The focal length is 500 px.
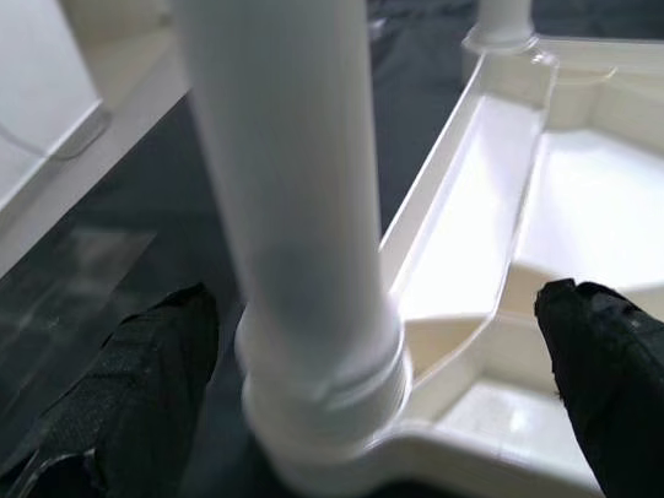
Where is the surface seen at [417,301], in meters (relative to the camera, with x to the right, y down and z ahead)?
(0.039, 0.023, 0.221)

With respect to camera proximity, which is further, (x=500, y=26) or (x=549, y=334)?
(x=500, y=26)

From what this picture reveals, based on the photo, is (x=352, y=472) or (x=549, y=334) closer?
(x=549, y=334)

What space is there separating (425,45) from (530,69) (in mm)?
149

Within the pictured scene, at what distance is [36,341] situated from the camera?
0.728 feet

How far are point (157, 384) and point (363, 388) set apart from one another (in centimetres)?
7.0

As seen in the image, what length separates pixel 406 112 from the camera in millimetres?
364

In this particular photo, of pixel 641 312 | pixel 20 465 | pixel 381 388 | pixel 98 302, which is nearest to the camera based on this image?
pixel 20 465

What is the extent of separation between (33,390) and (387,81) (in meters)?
0.332

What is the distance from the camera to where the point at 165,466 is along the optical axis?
0.074 metres

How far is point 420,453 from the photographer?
14.9 cm

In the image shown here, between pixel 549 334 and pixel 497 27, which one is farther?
pixel 497 27

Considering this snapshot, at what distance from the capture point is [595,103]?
12.09 inches

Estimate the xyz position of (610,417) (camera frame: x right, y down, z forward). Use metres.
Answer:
(0.044, 0.026, 0.077)

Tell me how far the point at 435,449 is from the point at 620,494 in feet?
0.247

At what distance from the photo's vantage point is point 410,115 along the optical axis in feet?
1.177

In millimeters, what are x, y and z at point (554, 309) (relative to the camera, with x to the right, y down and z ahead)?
(42, 11, 93)

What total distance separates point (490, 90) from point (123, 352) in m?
0.339

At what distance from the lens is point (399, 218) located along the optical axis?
235mm

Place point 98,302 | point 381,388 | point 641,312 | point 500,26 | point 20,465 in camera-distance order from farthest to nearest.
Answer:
point 500,26
point 98,302
point 381,388
point 641,312
point 20,465

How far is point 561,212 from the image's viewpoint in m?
0.248

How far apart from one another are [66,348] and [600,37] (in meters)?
0.483

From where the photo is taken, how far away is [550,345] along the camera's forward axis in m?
0.097
